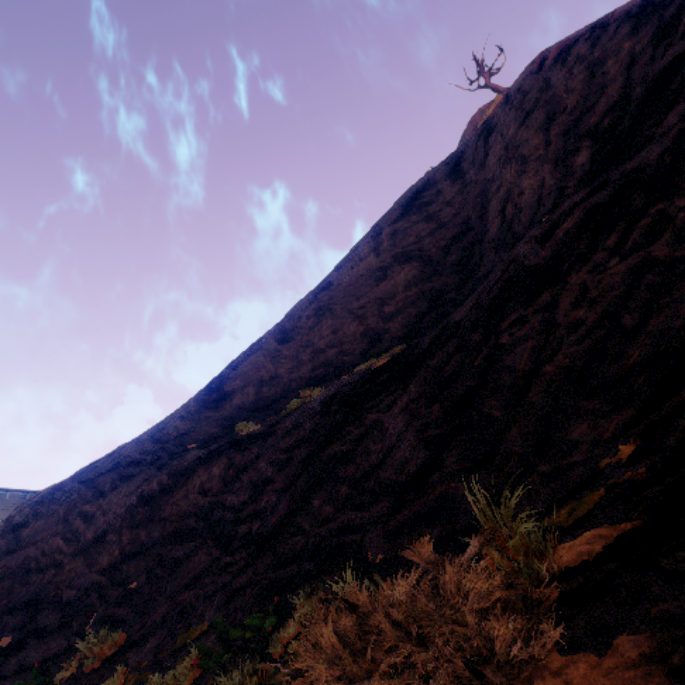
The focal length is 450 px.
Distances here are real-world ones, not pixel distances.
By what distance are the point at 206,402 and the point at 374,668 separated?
13.8 m

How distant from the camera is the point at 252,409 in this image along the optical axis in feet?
45.0

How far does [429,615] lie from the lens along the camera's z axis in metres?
1.98

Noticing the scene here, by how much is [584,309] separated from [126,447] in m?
15.1

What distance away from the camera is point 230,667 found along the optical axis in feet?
15.2

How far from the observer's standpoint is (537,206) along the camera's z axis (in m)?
8.96

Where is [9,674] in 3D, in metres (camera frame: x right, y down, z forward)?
(-5.99, 5.95, 7.87)

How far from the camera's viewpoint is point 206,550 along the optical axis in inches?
332

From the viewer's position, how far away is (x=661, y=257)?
416cm

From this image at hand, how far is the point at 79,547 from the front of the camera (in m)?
11.0

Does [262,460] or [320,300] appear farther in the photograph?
[320,300]

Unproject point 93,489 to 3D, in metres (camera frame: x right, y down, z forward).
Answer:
(-7.46, 4.40, 13.17)

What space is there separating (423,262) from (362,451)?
7.60 m

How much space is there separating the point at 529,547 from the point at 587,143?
794 cm

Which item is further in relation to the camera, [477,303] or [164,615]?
[164,615]

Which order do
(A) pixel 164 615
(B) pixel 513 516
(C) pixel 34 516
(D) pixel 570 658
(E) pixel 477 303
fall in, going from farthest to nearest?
(C) pixel 34 516 → (A) pixel 164 615 → (E) pixel 477 303 → (B) pixel 513 516 → (D) pixel 570 658

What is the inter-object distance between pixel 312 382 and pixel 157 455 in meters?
5.13

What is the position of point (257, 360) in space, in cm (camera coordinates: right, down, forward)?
(-300, 61, 1559)

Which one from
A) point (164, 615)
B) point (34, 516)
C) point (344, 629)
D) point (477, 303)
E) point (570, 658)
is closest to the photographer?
point (570, 658)

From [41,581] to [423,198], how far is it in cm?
1489

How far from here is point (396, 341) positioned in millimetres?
11918

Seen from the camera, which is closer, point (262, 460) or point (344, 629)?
point (344, 629)

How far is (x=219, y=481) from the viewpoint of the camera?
10228 mm
